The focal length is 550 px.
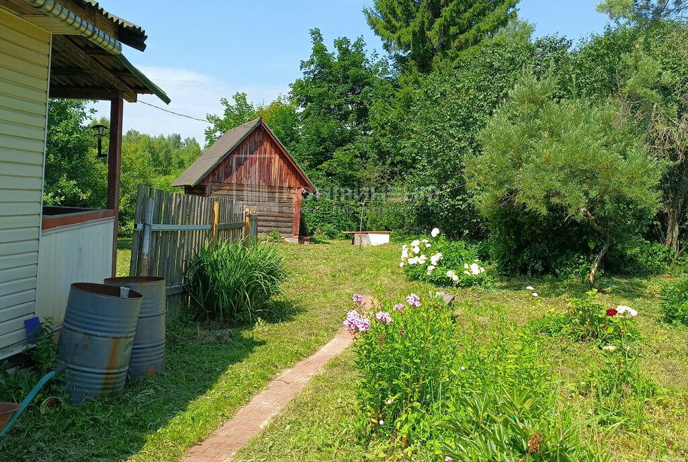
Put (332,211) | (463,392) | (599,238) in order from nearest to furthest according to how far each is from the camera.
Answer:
(463,392)
(599,238)
(332,211)

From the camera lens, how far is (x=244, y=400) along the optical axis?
5141 millimetres

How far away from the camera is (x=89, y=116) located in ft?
74.9

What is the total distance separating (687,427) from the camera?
4152 mm

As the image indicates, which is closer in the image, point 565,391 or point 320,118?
point 565,391

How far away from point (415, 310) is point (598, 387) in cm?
165

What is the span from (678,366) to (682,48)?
32.7 ft

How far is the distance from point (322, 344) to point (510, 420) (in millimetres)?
4663

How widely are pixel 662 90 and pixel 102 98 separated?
459 inches

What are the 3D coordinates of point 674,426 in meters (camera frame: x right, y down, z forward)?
(2.51, 1.49, 4.18)

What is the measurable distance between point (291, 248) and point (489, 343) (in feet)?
47.8

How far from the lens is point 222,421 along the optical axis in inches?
183

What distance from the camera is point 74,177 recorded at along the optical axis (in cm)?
2242

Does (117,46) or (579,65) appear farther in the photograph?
(579,65)

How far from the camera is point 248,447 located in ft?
13.4

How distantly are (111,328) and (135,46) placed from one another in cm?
270

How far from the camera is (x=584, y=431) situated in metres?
3.96

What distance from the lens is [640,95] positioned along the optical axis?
11.9 meters

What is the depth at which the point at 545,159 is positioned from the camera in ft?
31.0

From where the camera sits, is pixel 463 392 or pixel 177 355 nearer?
pixel 463 392

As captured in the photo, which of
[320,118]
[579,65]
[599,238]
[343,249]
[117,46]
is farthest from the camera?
[320,118]

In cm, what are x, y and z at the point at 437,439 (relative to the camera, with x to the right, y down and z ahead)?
(60, 134, 353)

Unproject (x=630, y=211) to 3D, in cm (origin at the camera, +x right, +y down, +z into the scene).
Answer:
(641, -44, 1227)
